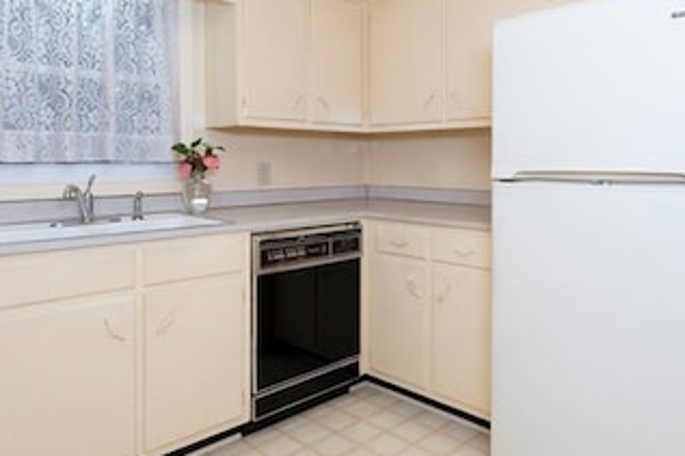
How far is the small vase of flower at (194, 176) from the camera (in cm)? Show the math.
Opposite edges: (185, 141), (203, 214)
Real span ≈ 34.8 cm
Span in pixels = sqrt((203 - 185)^2 + (214 - 141)^2) = 75 px
Focal length ≈ 560 px
Distance from the camera = focal length * real span / span in pixels = 560 * 34.8 / 75 = 259.8 cm
